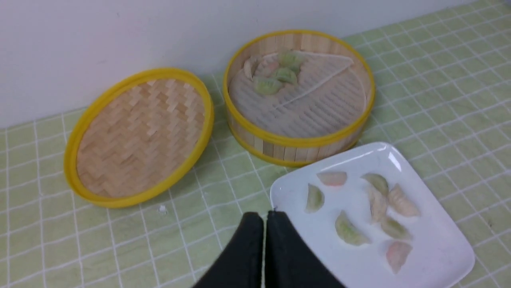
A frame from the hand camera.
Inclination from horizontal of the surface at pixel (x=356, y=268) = 0°
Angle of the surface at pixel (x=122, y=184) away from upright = 72°
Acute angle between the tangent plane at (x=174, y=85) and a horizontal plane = 26°
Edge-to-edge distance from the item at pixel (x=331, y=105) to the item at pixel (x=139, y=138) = 24 millimetres
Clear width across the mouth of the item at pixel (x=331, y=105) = 252 millimetres
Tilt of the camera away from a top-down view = 35°
